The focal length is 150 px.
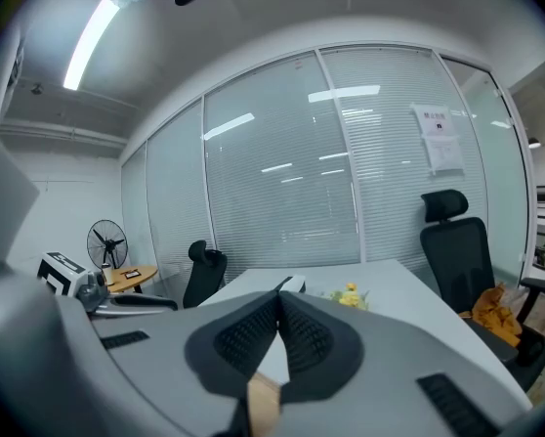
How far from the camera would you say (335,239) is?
0.862 m

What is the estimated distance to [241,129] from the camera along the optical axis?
1.029 m

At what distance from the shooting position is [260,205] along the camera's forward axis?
101.6 centimetres

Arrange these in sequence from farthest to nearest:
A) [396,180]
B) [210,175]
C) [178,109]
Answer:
[178,109], [210,175], [396,180]

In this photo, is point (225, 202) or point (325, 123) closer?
point (325, 123)

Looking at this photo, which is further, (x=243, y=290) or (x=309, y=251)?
(x=309, y=251)

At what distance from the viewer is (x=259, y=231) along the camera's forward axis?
40.69 inches

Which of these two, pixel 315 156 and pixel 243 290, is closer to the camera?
pixel 243 290

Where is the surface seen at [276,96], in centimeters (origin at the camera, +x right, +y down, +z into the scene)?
(2.2, -91.8, 91.5)

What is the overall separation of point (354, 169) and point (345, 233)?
394mm

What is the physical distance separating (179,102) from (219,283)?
1.950 metres

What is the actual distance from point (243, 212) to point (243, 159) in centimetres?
39.1

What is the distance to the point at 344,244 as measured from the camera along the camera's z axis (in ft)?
2.774

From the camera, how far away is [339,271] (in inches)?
30.55

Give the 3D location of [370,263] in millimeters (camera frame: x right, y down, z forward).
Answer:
(597, 278, 771)

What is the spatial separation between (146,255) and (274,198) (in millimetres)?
2040

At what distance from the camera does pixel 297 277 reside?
625mm

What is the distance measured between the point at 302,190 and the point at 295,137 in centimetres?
36.4

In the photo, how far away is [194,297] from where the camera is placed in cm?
98.5

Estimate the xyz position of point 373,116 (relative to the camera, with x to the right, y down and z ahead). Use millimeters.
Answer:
(647, -663, 714)

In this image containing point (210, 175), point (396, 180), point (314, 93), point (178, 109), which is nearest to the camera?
point (396, 180)

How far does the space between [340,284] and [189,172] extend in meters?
1.452

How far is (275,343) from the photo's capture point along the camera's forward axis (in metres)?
0.360
